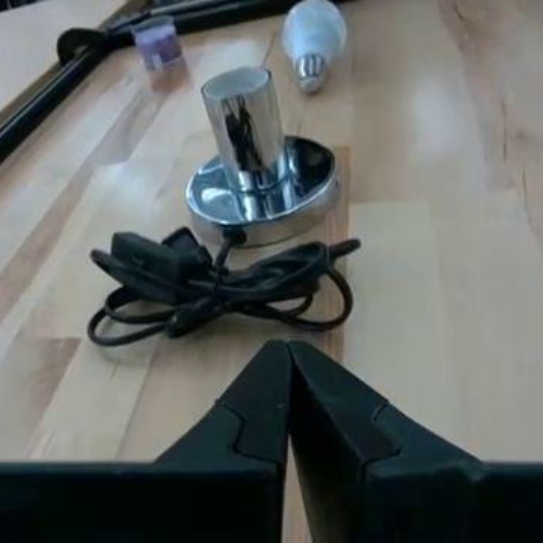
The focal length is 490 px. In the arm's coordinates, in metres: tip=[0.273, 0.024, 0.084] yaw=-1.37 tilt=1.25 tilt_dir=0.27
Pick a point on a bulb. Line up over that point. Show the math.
Bulb: at (314, 32)
Where the gripper would land: (330, 537)
Gap right in the picture ≈ 0.046 m, ignoring height (the point only appears left of the landing spot because of the viewpoint)
Gap up in the picture ≈ 0.381 m
Picture right, in the arm's axes = (cos(yaw), sin(yaw)) = (cos(-1.37), sin(-1.37)) = (0.199, -0.980)
Picture up, in the arm's axes = (-sin(yaw), cos(yaw)) = (0.980, 0.199)
Move = gap right * picture right + gap up * picture up = 0.046 * (0.199, -0.980) + 0.381 * (0.980, 0.199) = (0.383, 0.031) m
Target = tip + move = (0.273, 0.024) + (0.383, 0.031) = (0.656, 0.055) m
Distance to move = sqrt(0.383^2 + 0.031^2) = 0.384 m
Lined up before the move (within 0.02 m)? 0.384 >= 0.02, so no
